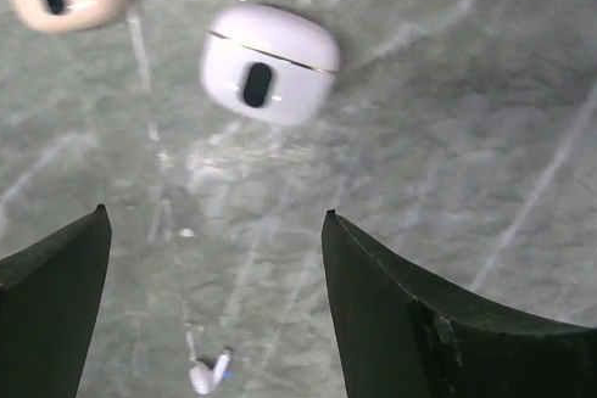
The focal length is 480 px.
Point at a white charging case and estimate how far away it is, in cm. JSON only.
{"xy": [269, 63], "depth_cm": 18.6}
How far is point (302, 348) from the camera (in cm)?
26.0
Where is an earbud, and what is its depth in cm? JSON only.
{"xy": [205, 379], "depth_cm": 27.4}
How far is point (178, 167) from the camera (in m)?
0.241
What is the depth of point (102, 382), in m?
0.314
